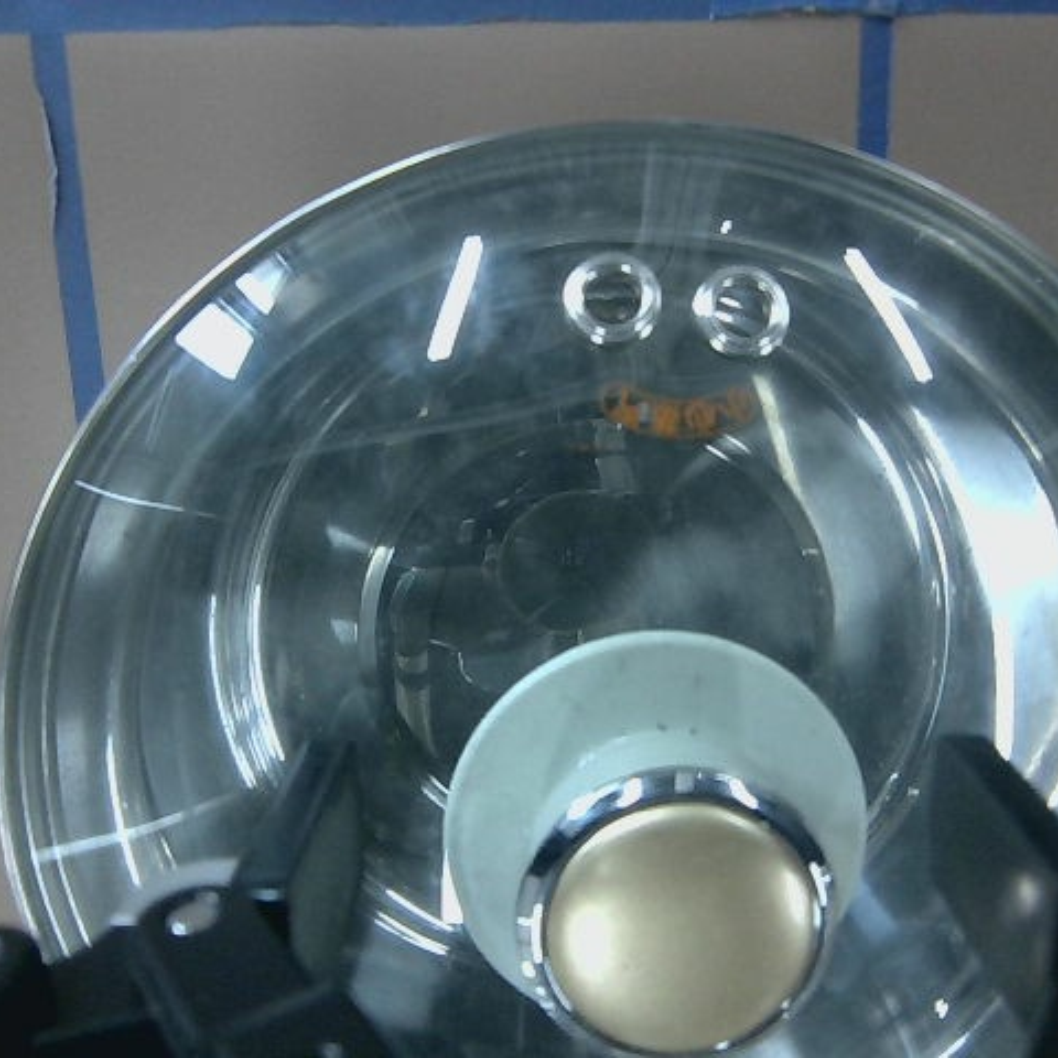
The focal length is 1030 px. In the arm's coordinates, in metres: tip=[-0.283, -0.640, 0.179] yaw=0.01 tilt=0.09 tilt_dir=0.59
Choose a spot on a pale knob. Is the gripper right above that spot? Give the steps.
Pale knob: pixel (673, 895)
Spot straight below the gripper: (643, 775)
Error right in the picture: about 0.001 m
Error up in the picture: about -0.007 m
Picture right, in the arm's axes = (cos(yaw), sin(yaw)) = (cos(0.01), sin(0.01)) = (1.000, 0.010)
Picture up, in the arm's axes = (-sin(yaw), cos(yaw)) = (-0.010, 1.000)
Move = error right * picture right + error up * picture up = 0.001 * (1.000, 0.010) + (-0.007) * (-0.010, 1.000) = (0.001, -0.007) m
Goal = tip + move = (-0.283, -0.640) + (0.001, -0.007) = (-0.282, -0.647) m
Length of the move = sqrt(0.001^2 + (-0.007)^2) = 0.007 m
Lined up (within 0.02 m)? 0.007 < 0.02, so yes
